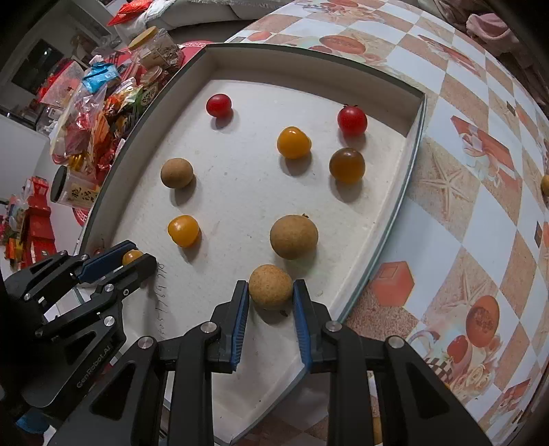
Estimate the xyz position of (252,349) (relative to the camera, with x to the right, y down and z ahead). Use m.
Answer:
(-0.011, 0.078, 0.128)

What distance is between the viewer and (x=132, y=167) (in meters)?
0.162

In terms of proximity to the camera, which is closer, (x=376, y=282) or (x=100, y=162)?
(x=376, y=282)

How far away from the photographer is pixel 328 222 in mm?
129

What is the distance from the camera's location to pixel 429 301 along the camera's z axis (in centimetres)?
10.8

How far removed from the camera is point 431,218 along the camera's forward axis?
0.115 metres

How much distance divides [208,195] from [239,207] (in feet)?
0.091

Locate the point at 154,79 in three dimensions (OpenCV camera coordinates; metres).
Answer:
(-0.326, -0.441, 0.415)

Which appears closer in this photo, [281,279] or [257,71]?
[281,279]

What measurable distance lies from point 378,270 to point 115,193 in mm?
226

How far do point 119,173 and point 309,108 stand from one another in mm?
174

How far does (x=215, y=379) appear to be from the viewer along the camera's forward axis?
0.429 ft

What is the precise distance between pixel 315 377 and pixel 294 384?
0.120 feet

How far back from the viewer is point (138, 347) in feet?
0.193

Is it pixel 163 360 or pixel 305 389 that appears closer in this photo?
pixel 163 360

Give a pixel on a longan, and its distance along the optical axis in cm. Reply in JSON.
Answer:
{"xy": [270, 286], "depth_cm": 10.8}

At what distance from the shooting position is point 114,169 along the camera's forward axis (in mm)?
145

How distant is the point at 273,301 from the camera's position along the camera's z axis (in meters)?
0.108
